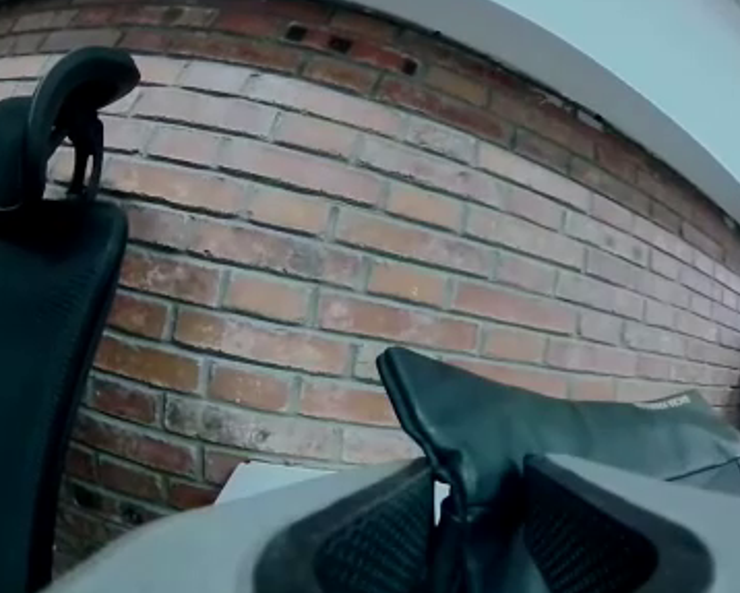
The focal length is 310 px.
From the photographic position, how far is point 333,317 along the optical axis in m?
0.427

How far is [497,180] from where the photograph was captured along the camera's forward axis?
17.88 inches

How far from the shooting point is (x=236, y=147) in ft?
1.418

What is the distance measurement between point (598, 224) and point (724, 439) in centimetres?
47.8

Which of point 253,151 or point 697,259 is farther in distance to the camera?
point 697,259

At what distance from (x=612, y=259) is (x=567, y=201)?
0.486 ft

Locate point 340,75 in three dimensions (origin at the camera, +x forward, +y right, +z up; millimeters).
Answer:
(446, -66, 336)

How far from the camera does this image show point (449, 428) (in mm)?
94

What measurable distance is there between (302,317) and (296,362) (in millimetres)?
59

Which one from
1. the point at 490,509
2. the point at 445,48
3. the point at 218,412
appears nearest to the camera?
the point at 490,509

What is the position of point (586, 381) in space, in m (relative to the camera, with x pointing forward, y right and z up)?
(0.445, 0.371, -0.153)

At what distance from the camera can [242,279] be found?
423 mm

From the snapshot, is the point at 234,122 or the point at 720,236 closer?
the point at 234,122

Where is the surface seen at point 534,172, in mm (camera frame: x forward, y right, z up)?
(460, 265, 219)

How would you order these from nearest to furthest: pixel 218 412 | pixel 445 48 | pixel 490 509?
pixel 490 509
pixel 218 412
pixel 445 48

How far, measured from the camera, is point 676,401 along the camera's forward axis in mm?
141

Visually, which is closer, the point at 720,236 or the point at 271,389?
the point at 271,389

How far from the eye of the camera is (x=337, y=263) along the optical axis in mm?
432

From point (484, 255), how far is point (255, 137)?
1.223 ft

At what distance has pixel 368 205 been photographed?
439 millimetres

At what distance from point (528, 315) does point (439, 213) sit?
8.33 inches

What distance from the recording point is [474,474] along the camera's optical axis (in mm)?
85

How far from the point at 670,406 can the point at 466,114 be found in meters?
0.499
